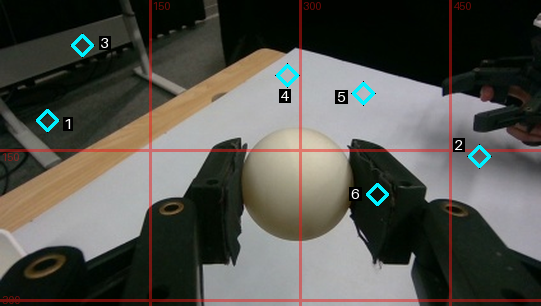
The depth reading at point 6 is 8.0 centimetres.
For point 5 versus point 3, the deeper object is point 3.
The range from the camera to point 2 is 40.5 centimetres.
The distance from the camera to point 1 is 153.0 centimetres.
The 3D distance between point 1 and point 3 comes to 46.1 centimetres.
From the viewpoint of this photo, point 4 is 58.1 centimetres away.
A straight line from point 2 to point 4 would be 36.4 centimetres long.
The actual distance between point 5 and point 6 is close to 49.0 centimetres.
